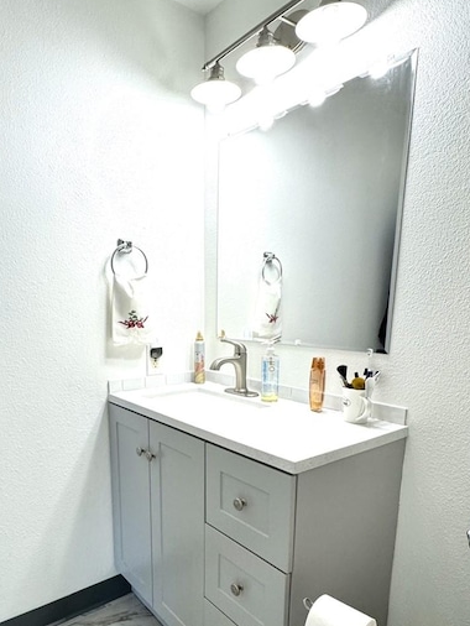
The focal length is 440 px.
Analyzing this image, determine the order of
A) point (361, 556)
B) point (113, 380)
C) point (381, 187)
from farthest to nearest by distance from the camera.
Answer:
1. point (113, 380)
2. point (381, 187)
3. point (361, 556)

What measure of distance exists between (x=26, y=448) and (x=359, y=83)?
1.57 metres

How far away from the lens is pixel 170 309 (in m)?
1.85

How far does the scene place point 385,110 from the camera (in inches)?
55.7

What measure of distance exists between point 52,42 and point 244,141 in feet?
2.40

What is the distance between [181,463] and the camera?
129cm

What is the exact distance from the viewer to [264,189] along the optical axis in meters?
1.77

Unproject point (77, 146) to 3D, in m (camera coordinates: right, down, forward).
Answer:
(-0.56, -0.56, 1.60)

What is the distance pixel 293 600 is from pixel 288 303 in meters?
0.98

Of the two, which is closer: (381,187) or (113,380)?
(381,187)

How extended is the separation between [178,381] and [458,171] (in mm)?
1202

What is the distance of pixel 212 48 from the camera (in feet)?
6.39

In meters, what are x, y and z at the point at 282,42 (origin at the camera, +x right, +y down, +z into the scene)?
(0.13, -0.84, 1.62)

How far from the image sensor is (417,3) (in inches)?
53.4

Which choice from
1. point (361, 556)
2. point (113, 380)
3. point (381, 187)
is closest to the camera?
point (361, 556)

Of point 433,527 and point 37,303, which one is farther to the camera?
point 37,303

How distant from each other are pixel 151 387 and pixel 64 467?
468 millimetres

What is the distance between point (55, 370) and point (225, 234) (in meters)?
0.89

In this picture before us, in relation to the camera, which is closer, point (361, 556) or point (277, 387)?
point (361, 556)

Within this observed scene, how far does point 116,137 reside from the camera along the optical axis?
5.57 feet

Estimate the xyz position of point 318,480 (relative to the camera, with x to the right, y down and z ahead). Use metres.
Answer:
(0.20, 0.41, 1.02)

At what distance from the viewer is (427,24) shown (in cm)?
133

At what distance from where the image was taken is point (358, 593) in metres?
1.15
